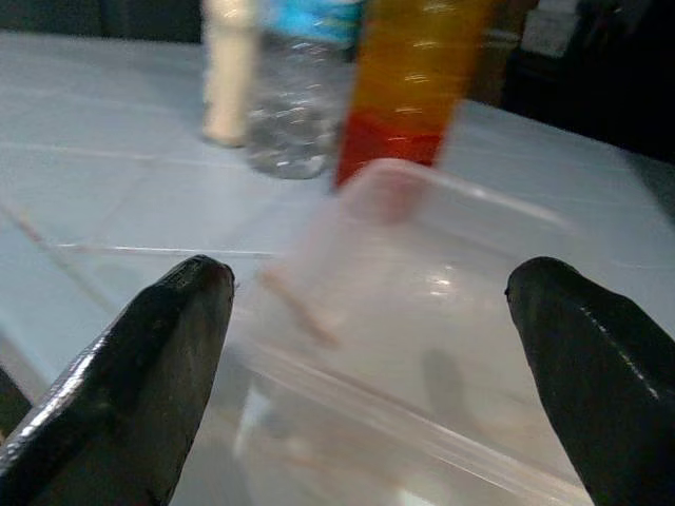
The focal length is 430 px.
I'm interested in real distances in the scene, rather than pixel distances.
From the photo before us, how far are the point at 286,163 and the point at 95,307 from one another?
0.572ft

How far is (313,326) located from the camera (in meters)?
0.184

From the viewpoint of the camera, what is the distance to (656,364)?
2.43 inches

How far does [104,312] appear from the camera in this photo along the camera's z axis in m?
0.163

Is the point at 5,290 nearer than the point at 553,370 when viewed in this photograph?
No

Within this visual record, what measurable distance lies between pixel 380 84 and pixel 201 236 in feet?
0.425

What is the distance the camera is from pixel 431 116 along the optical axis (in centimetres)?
23.8

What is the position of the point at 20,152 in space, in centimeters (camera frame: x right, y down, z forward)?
(-19.2, -5.8, 25.8)

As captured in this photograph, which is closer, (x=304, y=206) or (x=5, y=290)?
(x=5, y=290)

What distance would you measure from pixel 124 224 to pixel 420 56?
0.176m

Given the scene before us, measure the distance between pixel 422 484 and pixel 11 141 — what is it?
303 millimetres

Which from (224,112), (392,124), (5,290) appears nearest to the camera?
(5,290)

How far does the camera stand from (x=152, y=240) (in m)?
0.208

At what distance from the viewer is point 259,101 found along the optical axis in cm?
30.5

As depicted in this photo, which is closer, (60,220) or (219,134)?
(60,220)

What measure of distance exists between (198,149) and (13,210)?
0.129m

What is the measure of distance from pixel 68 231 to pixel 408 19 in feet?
0.653

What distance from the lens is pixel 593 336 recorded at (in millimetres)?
70

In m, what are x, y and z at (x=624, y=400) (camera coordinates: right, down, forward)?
(0.042, 0.022, 0.063)

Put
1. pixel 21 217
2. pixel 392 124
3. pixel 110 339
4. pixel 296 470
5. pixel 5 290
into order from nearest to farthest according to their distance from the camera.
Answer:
1. pixel 110 339
2. pixel 296 470
3. pixel 5 290
4. pixel 21 217
5. pixel 392 124

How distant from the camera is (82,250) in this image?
192mm

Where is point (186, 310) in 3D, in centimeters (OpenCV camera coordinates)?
(-2.6, 1.1, 7.3)

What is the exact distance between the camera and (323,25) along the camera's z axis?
0.254 m
